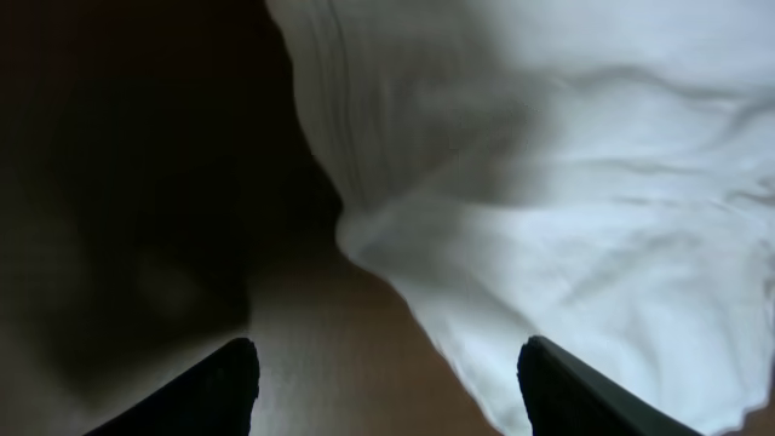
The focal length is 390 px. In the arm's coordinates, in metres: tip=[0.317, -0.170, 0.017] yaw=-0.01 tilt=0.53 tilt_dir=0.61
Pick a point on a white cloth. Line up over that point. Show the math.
White cloth: at (557, 182)
Spot straight below the gripper: (349, 317)
Offset right in the image ≈ 0.078 m
Offset up in the image ≈ 0.040 m
Image right, in the arm's axes = (cos(yaw), sin(yaw)) = (cos(-0.01), sin(-0.01)) = (1.000, -0.010)
Image up, in the arm's axes = (-sin(yaw), cos(yaw)) = (0.010, 1.000)
Move = offset right × image right + offset up × image up = 0.078 × (1.000, -0.010) + 0.040 × (0.010, 1.000) = (0.078, 0.039) m
Goal = tip + move = (0.317, -0.170) + (0.078, 0.039) = (0.395, -0.131) m
Distance to move = √(0.078² + 0.039²) = 0.087 m
Lined up already (within 0.02 m)? 0.087 ≥ 0.02, so no
